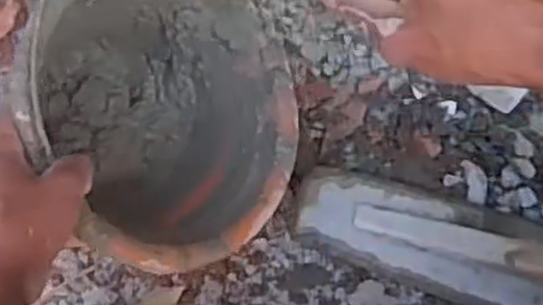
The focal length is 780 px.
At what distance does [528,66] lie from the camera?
1.274 ft

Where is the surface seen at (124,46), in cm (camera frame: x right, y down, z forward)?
(-14.7, -10.6, 77.1)

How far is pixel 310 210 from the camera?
30.56 inches

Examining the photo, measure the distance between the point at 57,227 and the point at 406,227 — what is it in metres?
0.379

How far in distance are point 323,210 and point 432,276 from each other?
0.126 metres

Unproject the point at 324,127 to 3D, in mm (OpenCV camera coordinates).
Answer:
(56, -27, 834)

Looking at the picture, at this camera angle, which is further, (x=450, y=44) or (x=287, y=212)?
(x=287, y=212)

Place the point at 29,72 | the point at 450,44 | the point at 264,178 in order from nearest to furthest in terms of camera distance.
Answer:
1. the point at 450,44
2. the point at 29,72
3. the point at 264,178

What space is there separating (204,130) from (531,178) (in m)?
0.347

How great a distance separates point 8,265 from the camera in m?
0.487

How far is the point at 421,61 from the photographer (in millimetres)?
414

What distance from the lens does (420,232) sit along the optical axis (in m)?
0.778

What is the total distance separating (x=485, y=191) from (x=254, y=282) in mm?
263

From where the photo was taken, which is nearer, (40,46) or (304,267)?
(40,46)

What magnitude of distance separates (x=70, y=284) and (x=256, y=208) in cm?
21.2

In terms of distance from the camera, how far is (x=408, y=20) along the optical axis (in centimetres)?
41.2

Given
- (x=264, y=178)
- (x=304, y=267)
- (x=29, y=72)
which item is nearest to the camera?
(x=29, y=72)

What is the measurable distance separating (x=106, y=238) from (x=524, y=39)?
0.345 m

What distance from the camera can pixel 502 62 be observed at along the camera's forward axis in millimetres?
394

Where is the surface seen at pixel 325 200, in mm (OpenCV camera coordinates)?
(53, 47, 783)

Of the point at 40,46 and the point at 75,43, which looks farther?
the point at 75,43

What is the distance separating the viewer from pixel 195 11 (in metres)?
0.703

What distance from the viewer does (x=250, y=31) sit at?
70.5 cm
